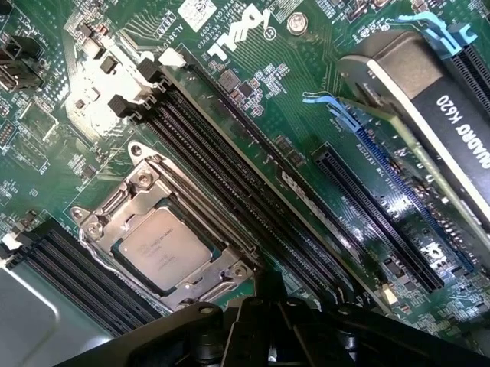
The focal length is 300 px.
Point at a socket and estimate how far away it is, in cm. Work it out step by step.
Position in the image: (164, 243)
Edges: (114, 190), (228, 291)
Size in pixels = sqrt((228 - 114)^2 + (291 - 190)^2) = 152 px
Real size: about 8.2 cm
Depth = focal length * real size / size in pixels = 300 * 8.2 / 152 = 16.2 cm
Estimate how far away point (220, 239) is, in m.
0.158
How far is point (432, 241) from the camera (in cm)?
14.7
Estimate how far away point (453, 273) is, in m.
0.151
